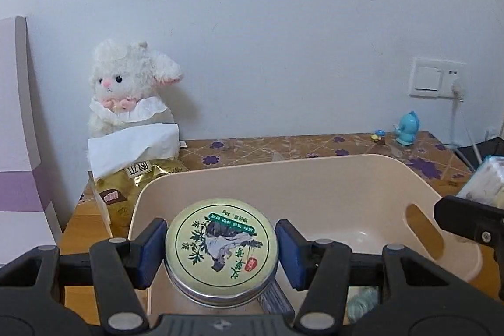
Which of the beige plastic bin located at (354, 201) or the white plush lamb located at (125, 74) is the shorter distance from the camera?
The beige plastic bin
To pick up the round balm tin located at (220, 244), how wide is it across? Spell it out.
Five centimetres
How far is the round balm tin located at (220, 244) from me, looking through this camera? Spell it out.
Thirteen centimetres
